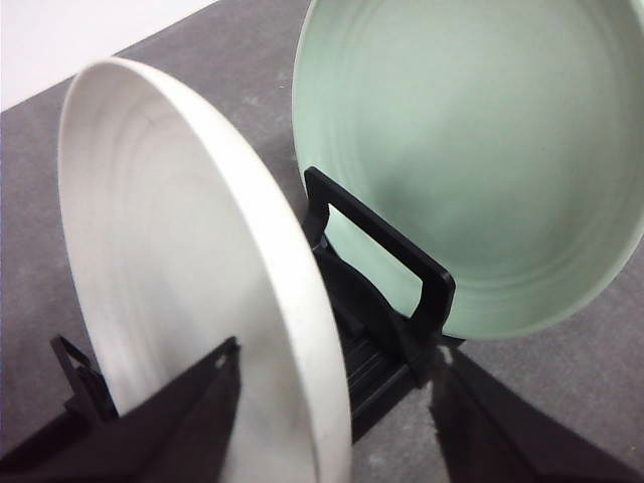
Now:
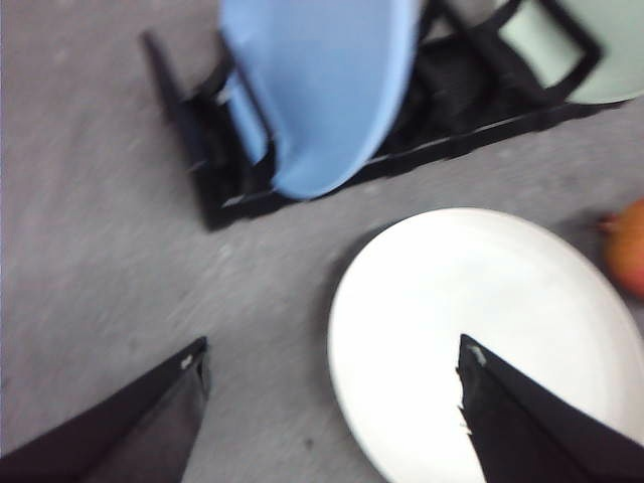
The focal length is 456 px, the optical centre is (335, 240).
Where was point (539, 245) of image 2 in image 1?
out of view
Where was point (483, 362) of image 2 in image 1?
on the gripper
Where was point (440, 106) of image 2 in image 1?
out of view
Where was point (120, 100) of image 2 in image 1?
out of view
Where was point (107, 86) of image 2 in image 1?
out of view
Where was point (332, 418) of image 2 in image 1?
out of view
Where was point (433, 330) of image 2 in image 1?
out of view
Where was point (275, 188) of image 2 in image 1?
out of view
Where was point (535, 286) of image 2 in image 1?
out of view
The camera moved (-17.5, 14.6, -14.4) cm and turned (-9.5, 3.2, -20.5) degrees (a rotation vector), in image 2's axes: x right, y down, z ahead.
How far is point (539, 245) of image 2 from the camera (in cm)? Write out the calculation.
Same point in image 1: out of view, so can't triangulate
Depth by eye ≈ 33.7 cm
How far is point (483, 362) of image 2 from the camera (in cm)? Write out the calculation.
Same point in image 1: it moves with the camera, so can't triangulate
Depth by eye ≈ 10.9 cm
